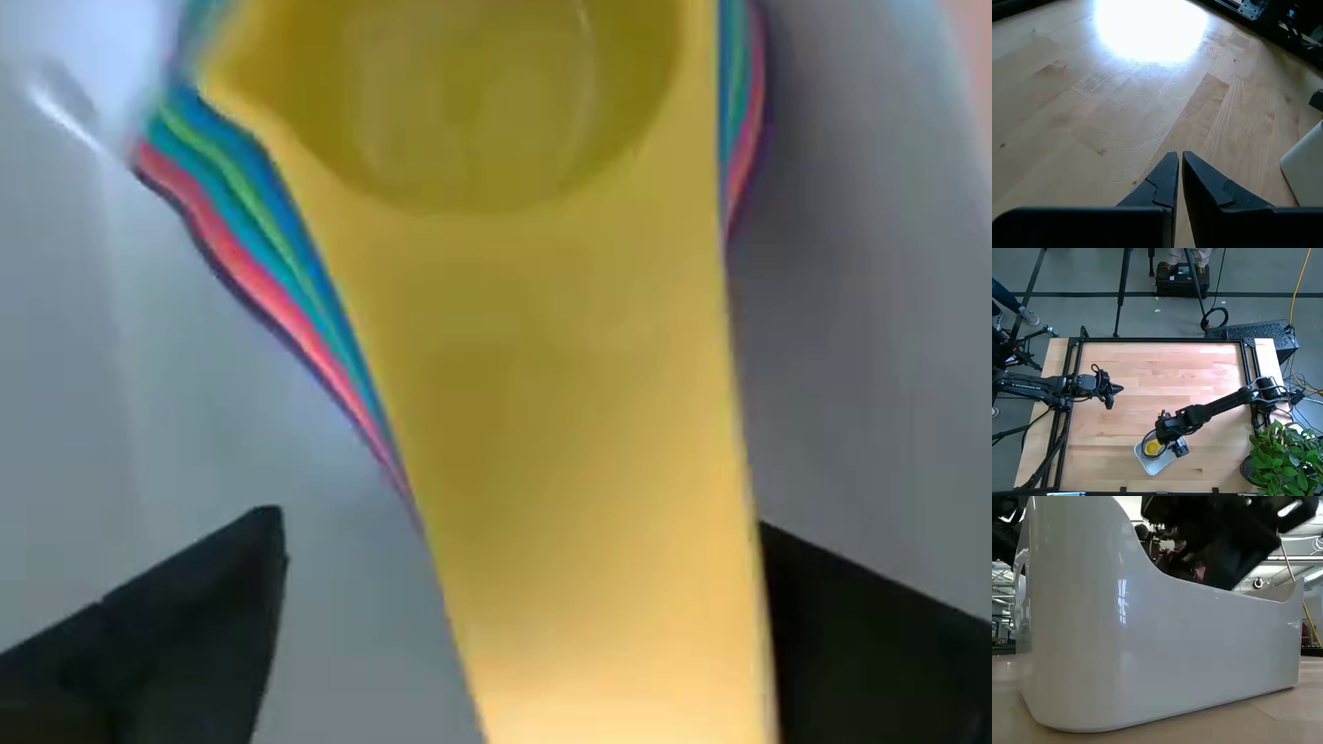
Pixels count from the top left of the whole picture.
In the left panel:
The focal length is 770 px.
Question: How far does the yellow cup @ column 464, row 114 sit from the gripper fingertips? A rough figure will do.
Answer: Around 6 cm to the yellow cup @ column 464, row 114.

